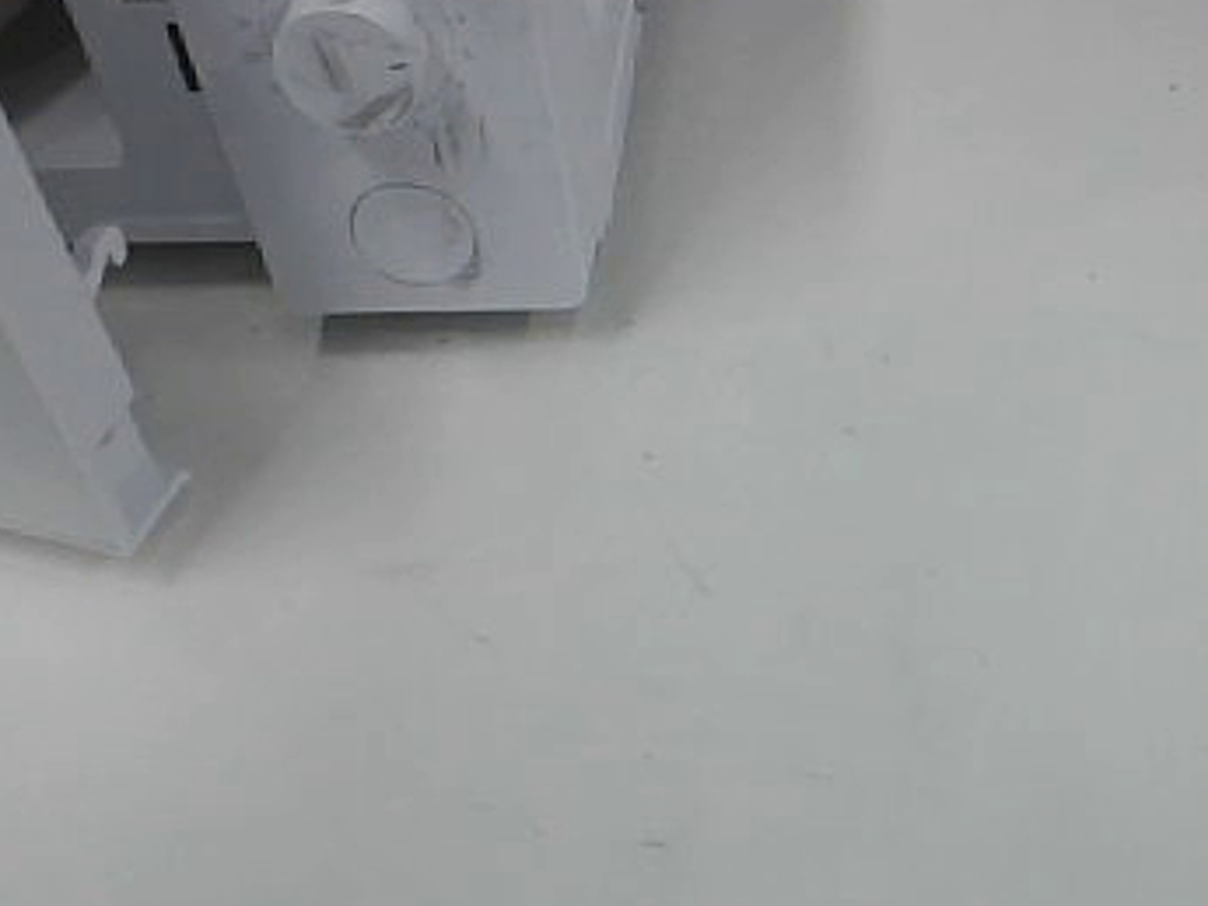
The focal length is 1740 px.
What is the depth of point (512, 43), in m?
0.451
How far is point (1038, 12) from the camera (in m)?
0.639
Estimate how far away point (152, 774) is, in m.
0.437
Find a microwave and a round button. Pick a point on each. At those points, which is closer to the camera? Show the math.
Microwave: at (239, 12), depth ≈ 44.6 cm
Round button: at (411, 236), depth ≈ 49.9 cm
Compare the depths: 44.6 < 49.9
Answer: microwave
